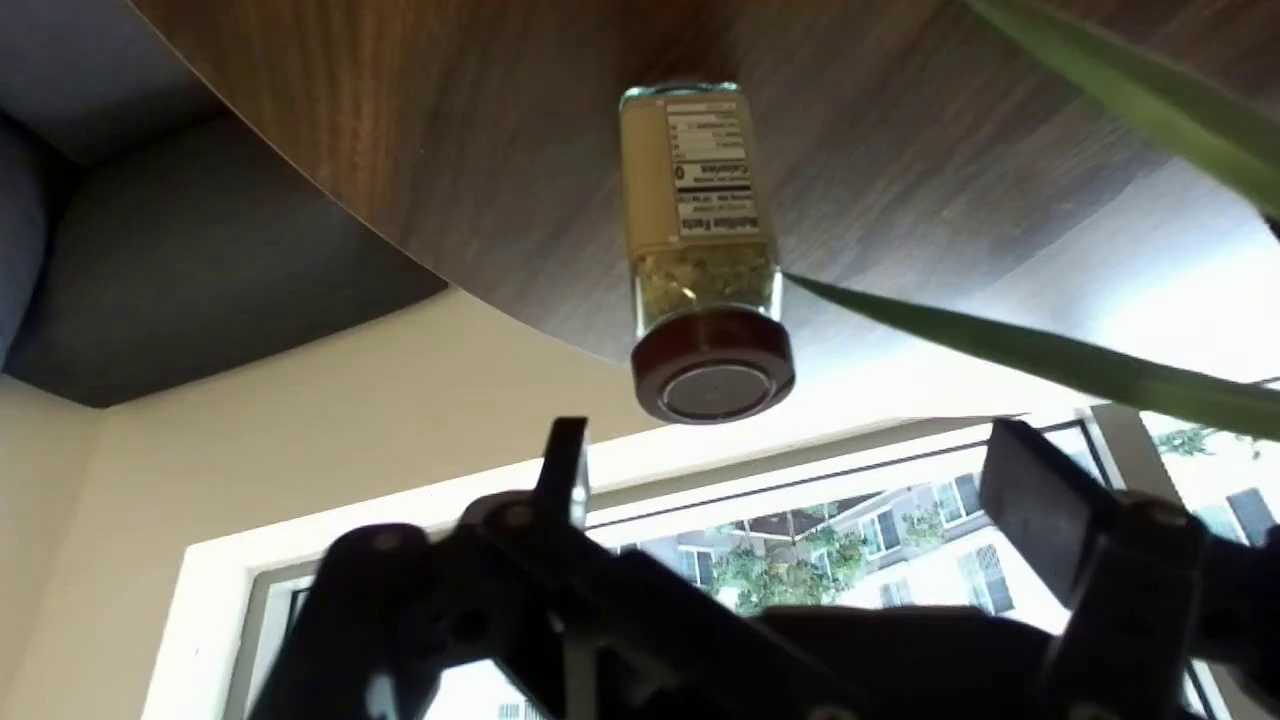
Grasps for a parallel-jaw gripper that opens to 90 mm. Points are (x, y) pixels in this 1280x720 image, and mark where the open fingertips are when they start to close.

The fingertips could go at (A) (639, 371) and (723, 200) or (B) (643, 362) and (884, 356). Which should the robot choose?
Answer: A

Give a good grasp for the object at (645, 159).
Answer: [[587, 310], [812, 293]]

